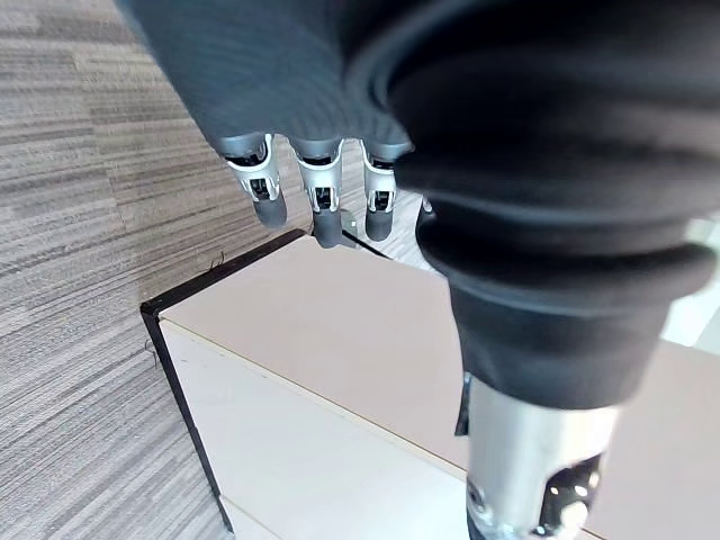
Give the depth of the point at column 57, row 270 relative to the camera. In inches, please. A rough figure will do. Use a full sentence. The depth of the point at column 57, row 270 is 23 inches.
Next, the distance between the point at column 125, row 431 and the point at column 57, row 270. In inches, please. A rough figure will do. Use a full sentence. A straight line from the point at column 125, row 431 to the point at column 57, row 270 would be 17 inches long.
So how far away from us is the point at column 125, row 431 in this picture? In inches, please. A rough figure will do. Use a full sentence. Judging by eye, the point at column 125, row 431 is 31 inches from the camera.
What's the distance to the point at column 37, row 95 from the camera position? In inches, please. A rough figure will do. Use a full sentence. From the lens, the point at column 37, row 95 is about 19 inches away.
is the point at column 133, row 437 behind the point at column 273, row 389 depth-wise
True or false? True.
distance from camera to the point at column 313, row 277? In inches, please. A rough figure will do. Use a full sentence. The depth of the point at column 313, row 277 is 33 inches.
